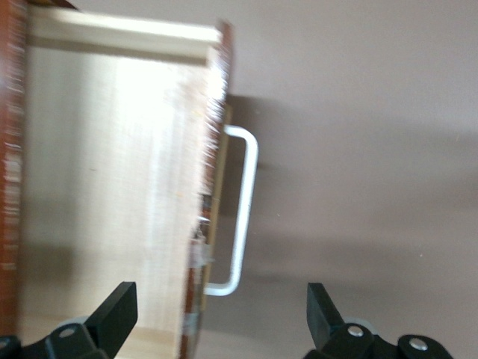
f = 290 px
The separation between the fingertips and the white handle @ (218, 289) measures 13.1 centimetres.
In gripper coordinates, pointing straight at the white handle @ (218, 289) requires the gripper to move down.
